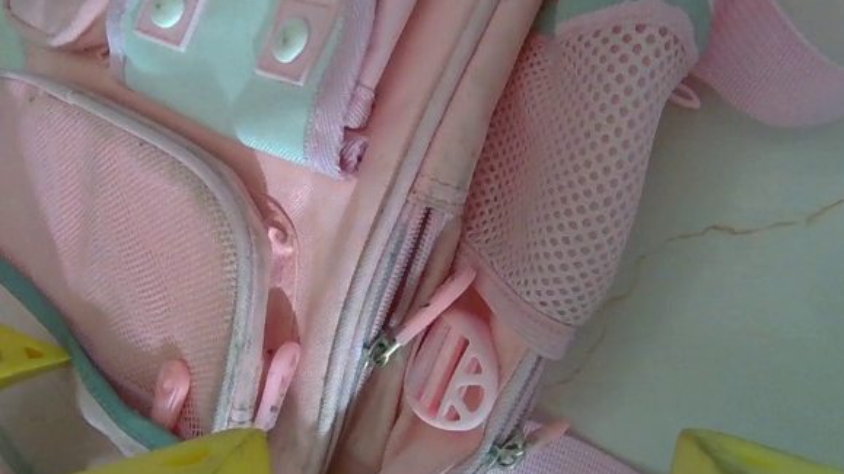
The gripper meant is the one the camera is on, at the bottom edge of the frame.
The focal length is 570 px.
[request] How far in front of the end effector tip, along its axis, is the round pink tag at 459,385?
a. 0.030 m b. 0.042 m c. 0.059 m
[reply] c
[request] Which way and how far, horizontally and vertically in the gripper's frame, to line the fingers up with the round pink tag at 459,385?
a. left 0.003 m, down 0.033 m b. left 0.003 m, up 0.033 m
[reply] a
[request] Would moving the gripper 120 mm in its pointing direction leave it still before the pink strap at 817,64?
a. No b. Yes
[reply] a
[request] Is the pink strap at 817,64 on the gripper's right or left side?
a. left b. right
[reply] b
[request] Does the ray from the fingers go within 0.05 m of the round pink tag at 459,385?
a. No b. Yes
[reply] b
